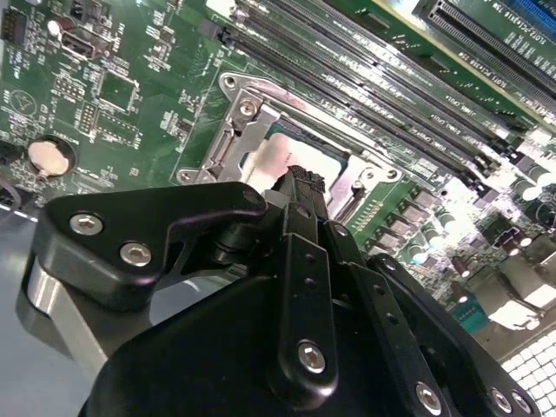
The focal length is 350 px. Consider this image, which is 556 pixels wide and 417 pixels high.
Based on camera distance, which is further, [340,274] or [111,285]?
[340,274]

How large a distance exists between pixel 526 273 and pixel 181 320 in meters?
0.204

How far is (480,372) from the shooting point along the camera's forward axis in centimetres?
8.4

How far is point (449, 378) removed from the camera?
8.9 centimetres

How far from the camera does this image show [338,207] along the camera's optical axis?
0.604 feet

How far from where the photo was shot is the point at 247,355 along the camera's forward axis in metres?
0.065

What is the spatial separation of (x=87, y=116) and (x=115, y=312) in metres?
0.136

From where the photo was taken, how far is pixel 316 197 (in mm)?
143

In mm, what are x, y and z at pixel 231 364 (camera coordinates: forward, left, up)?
(62, 8, -28)

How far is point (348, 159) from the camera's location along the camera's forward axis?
17.0 centimetres

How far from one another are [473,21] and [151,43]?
0.134 metres

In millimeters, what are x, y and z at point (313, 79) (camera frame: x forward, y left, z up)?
(154, -17, 57)

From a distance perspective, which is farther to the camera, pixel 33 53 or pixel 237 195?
pixel 33 53

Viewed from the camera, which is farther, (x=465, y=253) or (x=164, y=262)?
(x=465, y=253)

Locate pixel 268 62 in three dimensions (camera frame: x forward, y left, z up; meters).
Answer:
(0.152, 0.003, 0.064)

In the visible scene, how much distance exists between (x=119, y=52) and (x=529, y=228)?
0.234 meters

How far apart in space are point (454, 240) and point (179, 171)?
162mm

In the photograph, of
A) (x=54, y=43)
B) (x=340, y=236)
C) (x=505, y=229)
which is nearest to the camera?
(x=340, y=236)

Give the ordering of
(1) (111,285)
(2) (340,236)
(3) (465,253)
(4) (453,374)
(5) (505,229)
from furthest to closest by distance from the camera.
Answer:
1. (3) (465,253)
2. (5) (505,229)
3. (2) (340,236)
4. (4) (453,374)
5. (1) (111,285)

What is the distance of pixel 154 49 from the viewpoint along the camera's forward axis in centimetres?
15.2

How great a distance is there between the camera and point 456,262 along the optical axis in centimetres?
20.6

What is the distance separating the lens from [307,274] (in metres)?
0.084

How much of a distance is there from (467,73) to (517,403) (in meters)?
0.107
